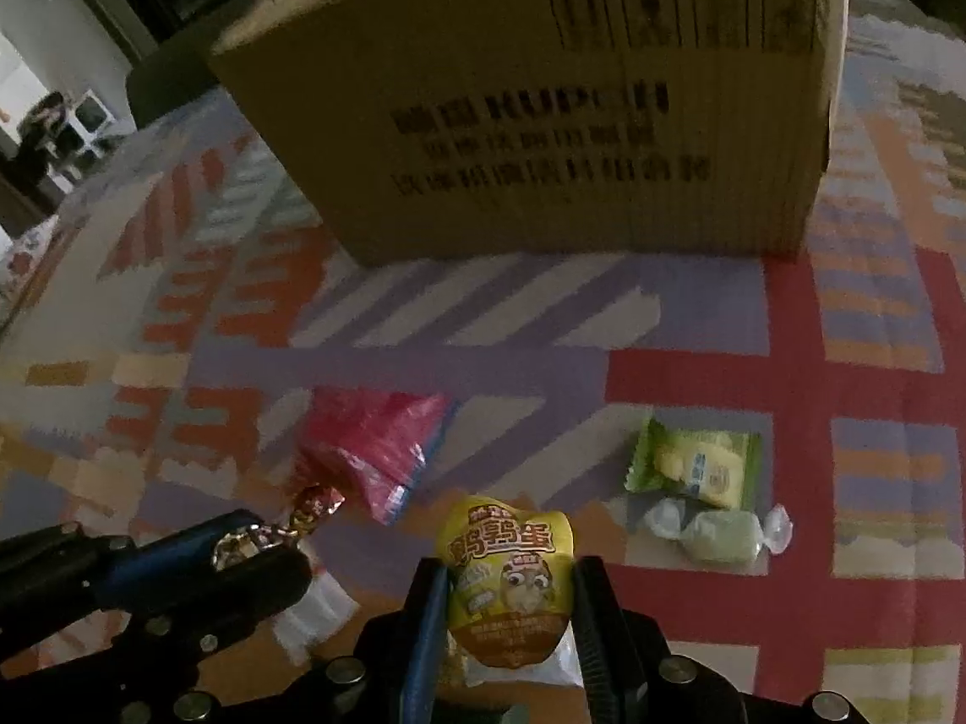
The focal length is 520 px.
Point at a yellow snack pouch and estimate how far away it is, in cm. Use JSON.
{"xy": [509, 561], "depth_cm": 11.4}
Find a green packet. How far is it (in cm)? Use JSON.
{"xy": [715, 465], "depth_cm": 17.3}
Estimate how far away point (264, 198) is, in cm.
34.9
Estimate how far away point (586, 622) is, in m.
0.098
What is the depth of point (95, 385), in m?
0.326
